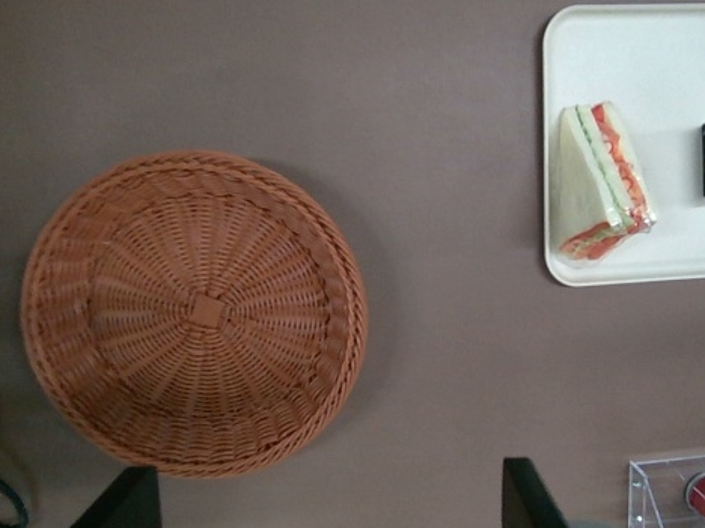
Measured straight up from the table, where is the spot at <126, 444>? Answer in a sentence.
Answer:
Its height is 0.049 m.
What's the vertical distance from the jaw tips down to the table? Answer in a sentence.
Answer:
I'd estimate 0.410 m.
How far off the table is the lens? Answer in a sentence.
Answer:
It's 0.563 m up.
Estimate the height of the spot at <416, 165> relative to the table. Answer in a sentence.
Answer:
It's 0.000 m up.
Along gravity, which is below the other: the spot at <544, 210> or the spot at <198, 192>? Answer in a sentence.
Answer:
The spot at <544, 210> is lower.
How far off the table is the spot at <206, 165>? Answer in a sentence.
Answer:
Its height is 0.057 m.
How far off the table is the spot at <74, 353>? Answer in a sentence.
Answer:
Its height is 0.033 m.
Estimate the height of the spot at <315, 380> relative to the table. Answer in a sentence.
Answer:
Its height is 0.028 m.
